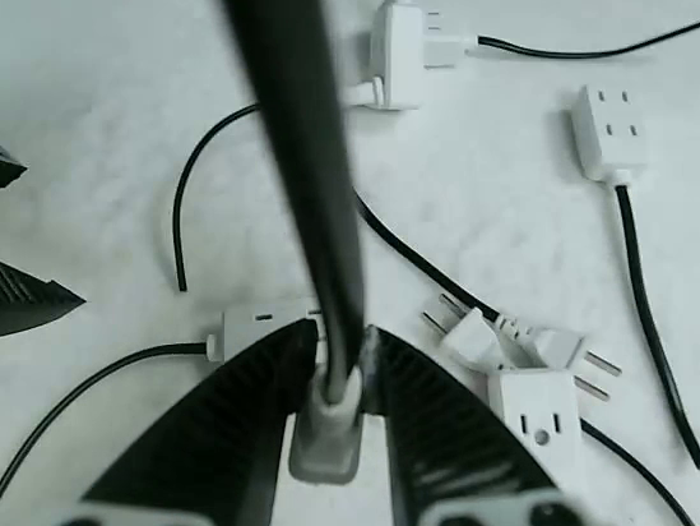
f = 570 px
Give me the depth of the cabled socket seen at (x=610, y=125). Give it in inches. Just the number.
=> 11.0
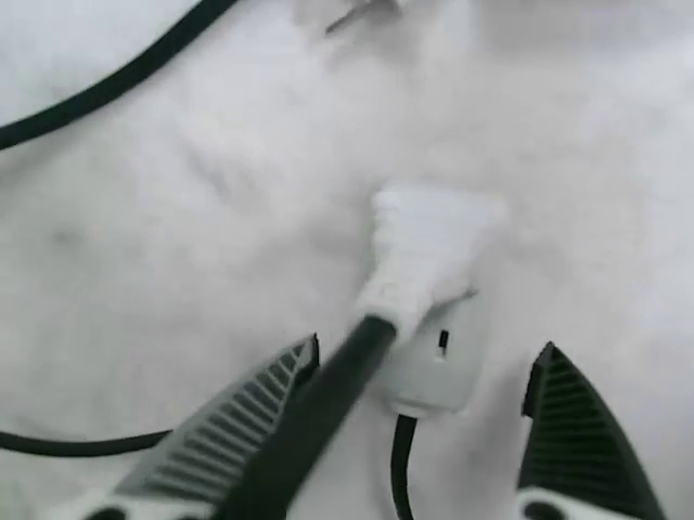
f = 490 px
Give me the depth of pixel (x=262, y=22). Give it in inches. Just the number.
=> 4.6
